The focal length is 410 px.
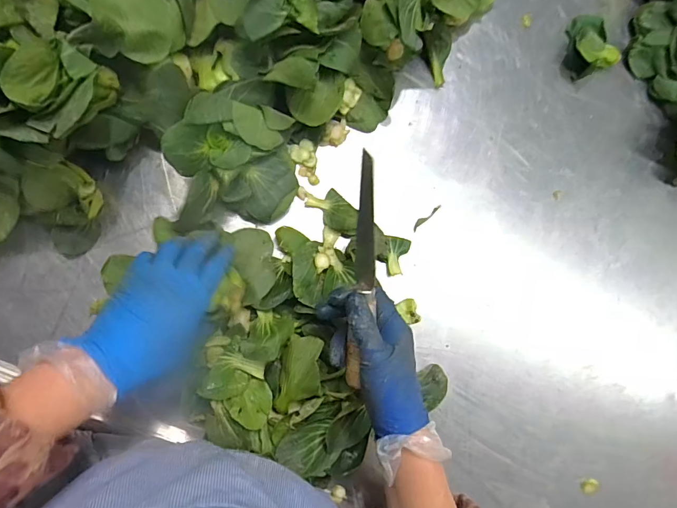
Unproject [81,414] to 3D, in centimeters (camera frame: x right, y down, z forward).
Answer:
(-17.1, 10.6, 26.2)

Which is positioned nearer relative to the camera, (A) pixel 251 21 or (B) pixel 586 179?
(A) pixel 251 21

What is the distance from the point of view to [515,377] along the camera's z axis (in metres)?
0.462

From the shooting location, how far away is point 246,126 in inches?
15.37

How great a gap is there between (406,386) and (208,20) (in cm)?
36.8

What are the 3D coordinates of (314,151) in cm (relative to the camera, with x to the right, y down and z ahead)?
(-2.7, -11.1, 45.0)

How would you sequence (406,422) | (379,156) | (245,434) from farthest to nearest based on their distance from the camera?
(379,156)
(245,434)
(406,422)

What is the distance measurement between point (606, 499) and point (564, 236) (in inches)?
11.94

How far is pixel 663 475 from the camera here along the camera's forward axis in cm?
46.7

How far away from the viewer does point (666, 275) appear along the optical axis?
0.489 meters

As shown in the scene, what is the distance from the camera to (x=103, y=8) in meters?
0.331

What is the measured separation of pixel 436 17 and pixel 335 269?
311 mm

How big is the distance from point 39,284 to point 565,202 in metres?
0.581

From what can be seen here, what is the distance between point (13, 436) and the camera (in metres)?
0.233

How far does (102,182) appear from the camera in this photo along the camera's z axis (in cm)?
42.0

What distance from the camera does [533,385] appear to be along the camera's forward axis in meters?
0.465

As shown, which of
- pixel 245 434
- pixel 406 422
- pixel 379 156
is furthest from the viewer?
pixel 379 156

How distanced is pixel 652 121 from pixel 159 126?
1.823 feet

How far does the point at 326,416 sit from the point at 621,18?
58.5 centimetres

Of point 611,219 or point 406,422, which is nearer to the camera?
point 406,422

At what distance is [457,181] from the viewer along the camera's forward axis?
475 millimetres

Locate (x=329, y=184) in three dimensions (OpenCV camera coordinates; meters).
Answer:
(-0.010, -0.076, 0.451)

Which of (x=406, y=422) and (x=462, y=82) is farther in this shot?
(x=462, y=82)
